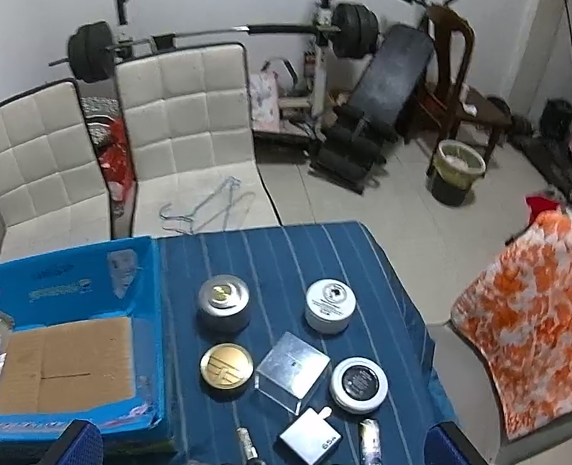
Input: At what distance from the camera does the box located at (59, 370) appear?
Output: Looks like 0.449 m.
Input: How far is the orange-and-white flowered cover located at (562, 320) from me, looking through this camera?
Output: Approximately 0.592 m.
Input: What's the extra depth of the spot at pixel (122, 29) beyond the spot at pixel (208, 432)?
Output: By about 1.213 m.
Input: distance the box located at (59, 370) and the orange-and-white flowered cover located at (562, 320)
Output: Roughly 0.870 m.
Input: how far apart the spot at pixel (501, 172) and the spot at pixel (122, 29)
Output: Roughly 2.313 m in a straight line.
